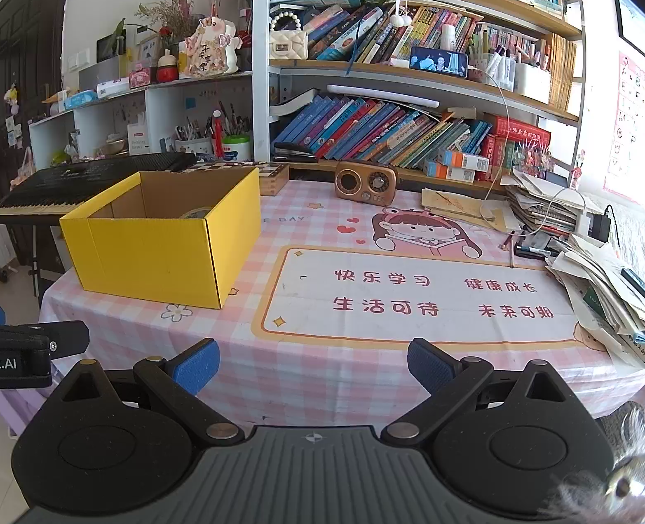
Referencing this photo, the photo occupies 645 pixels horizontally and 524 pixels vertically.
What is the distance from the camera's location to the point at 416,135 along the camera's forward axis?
80.4 cm

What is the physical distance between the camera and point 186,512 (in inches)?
1.28

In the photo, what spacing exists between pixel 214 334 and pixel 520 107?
99.7cm

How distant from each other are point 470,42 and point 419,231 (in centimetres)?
60.4

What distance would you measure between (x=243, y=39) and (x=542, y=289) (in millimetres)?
918

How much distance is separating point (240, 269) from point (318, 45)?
0.66m

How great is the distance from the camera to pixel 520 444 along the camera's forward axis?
0.147 feet

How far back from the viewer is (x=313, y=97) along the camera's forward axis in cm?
76.5

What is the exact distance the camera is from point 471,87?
649 millimetres

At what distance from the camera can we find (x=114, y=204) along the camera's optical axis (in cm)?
42.1

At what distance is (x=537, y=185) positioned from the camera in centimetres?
64.2

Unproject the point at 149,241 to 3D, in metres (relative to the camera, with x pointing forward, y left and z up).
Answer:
(0.307, 0.193, 0.024)

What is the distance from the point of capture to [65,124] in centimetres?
102.4

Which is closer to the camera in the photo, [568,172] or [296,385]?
[296,385]

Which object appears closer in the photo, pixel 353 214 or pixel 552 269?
pixel 552 269

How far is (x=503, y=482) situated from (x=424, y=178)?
84.6cm

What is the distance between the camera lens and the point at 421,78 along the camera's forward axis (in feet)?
2.24

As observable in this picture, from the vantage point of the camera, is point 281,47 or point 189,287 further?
point 281,47

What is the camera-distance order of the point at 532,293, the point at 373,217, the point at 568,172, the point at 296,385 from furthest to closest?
the point at 568,172, the point at 373,217, the point at 532,293, the point at 296,385

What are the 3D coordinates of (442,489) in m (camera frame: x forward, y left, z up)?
(0.039, -0.021, -0.039)

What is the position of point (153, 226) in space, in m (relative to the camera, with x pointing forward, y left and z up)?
(0.296, 0.182, 0.040)

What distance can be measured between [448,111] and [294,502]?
3.259 feet

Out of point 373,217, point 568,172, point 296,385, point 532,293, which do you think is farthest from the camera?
point 568,172
